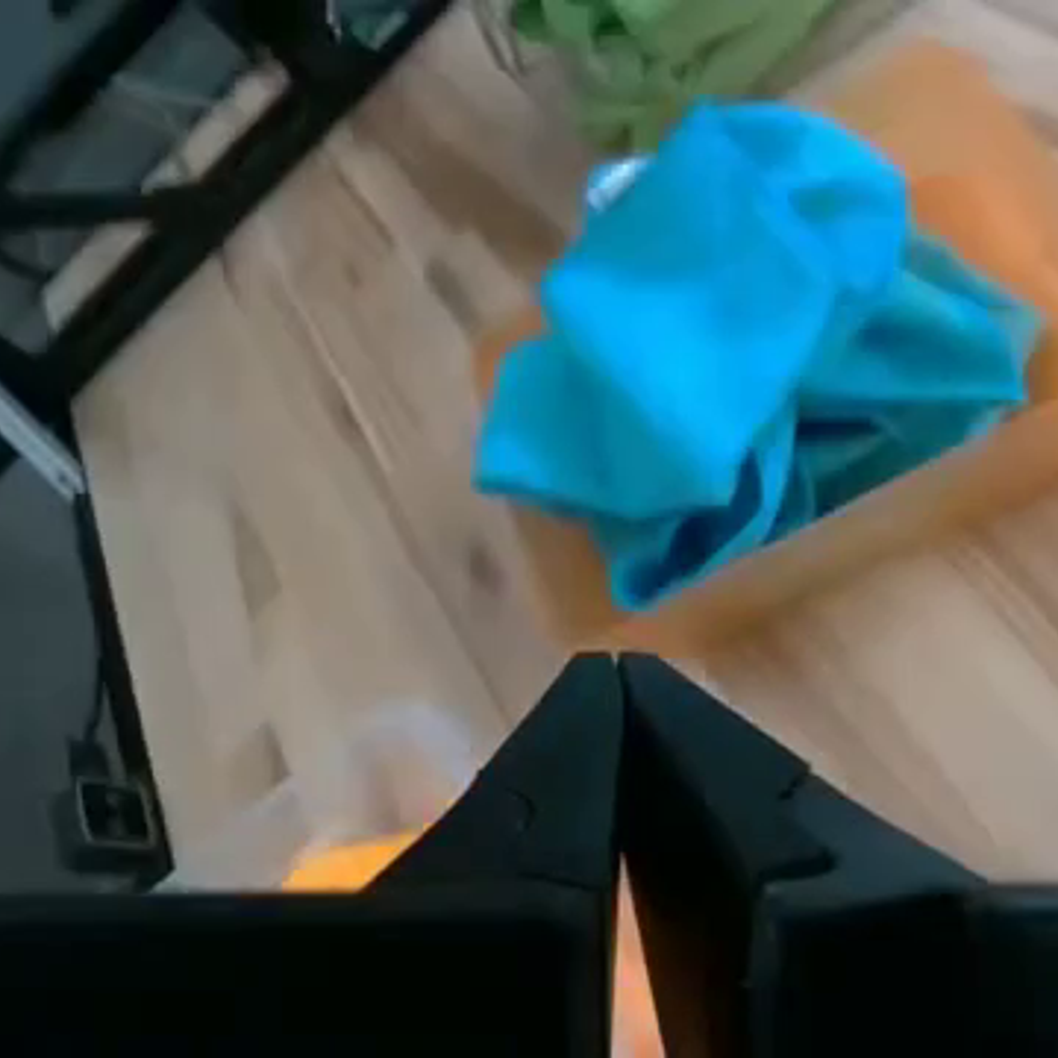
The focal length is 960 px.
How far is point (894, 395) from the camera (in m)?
0.35
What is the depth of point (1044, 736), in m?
0.34
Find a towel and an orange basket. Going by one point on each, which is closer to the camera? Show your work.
Towel: pixel (783, 351), depth ≈ 33.4 cm
Orange basket: pixel (997, 201), depth ≈ 43.0 cm
Comparison: 33.4 < 43.0
Closer: towel
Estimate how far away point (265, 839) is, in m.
0.52
